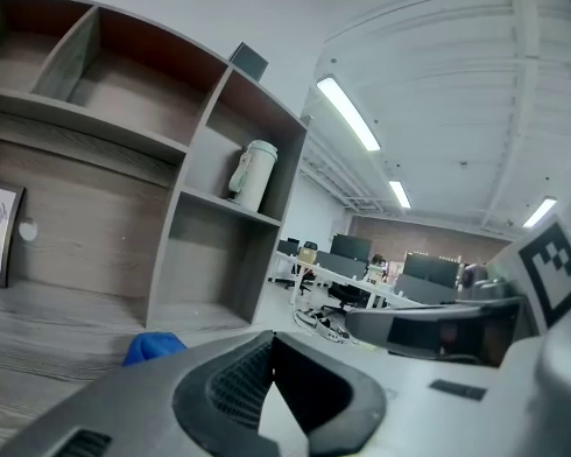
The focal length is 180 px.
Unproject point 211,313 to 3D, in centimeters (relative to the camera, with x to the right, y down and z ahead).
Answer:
(-19.1, 21.9, 40.0)

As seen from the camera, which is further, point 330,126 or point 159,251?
point 330,126

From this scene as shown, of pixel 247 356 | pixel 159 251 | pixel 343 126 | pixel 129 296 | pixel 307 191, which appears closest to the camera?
pixel 247 356

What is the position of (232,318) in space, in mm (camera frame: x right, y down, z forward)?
(-137, 236, 410)

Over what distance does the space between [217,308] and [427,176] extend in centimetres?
392.1

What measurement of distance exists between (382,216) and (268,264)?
5298mm

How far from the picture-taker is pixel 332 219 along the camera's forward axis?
513.2 cm

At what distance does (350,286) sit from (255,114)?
9.823 ft

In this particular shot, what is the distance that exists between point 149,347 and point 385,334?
0.270m

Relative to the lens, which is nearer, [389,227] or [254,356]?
[254,356]

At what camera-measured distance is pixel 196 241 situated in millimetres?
418

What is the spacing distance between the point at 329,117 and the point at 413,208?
3473mm

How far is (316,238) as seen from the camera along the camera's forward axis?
4762 millimetres

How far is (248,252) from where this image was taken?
1.610 feet

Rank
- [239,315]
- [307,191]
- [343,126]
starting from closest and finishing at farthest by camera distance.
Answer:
[239,315]
[343,126]
[307,191]

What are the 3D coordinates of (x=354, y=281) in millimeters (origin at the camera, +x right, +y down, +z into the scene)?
(906, 672, 2151)

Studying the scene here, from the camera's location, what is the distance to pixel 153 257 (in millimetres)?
278

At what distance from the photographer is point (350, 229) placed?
5.502 m

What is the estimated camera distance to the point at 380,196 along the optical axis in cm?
431.5

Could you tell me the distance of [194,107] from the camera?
36.0 cm

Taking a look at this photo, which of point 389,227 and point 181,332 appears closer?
point 181,332

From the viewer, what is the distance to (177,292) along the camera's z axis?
15.26 inches

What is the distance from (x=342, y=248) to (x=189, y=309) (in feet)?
8.080
